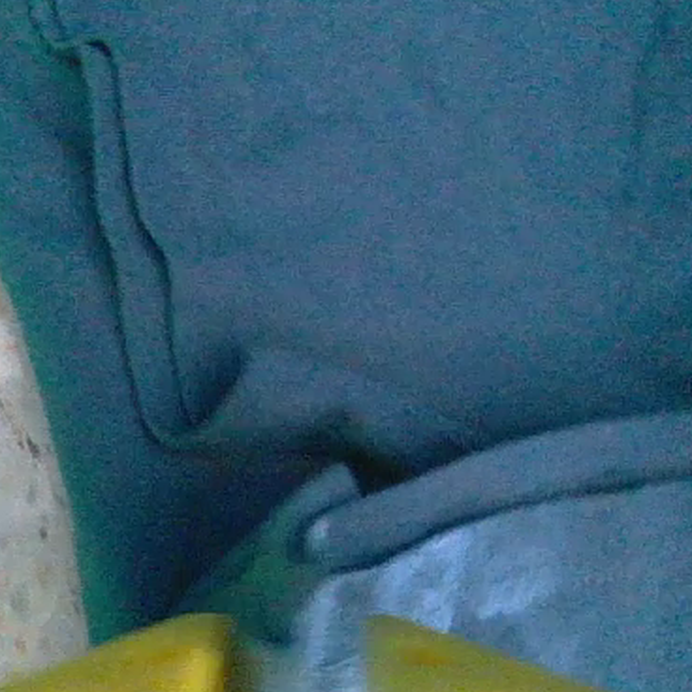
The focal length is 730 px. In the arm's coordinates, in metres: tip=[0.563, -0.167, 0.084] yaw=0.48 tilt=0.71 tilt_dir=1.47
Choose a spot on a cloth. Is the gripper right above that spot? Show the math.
Cloth: pixel (386, 207)
Going straight down, the gripper lands at: (176, 587)
Error right in the image ≈ 0.049 m
Error up in the image ≈ 0.084 m
Image right, in the arm's axes = (cos(yaw), sin(yaw)) = (cos(0.48), sin(0.48)) = (0.887, 0.462)
Image up, in the arm's axes = (-sin(yaw), cos(yaw)) = (-0.462, 0.887)
Move = error right × image right + error up × image up = 0.049 × (0.887, 0.462) + 0.084 × (-0.462, 0.887) = (0.005, 0.097) m
Goal = tip + move = (0.563, -0.167) + (0.005, 0.097) = (0.568, -0.070) m
Distance to move = √(0.005² + 0.097²) = 0.097 m
Lined up (within 0.02 m)? 0.097 ≥ 0.02, so no
